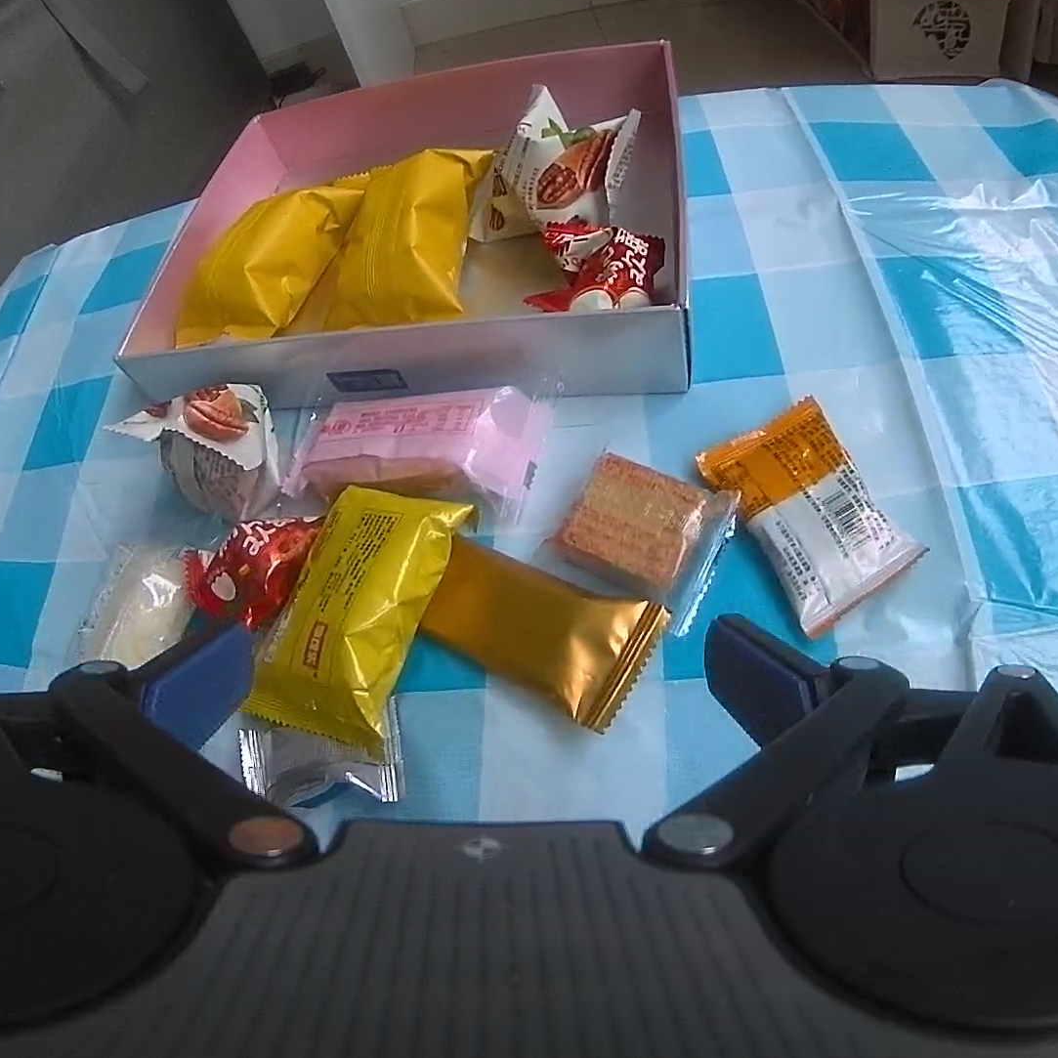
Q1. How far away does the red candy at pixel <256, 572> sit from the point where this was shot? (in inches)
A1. 9.6 in

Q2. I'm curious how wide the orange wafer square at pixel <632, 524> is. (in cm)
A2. 4.8 cm

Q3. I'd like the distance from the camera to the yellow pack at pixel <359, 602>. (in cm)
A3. 21.5 cm

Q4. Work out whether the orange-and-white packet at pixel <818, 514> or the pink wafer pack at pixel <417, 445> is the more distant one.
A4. The pink wafer pack

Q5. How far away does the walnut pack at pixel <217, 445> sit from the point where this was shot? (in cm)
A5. 24.6 cm

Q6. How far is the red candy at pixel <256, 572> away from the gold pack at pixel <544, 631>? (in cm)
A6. 10.2 cm

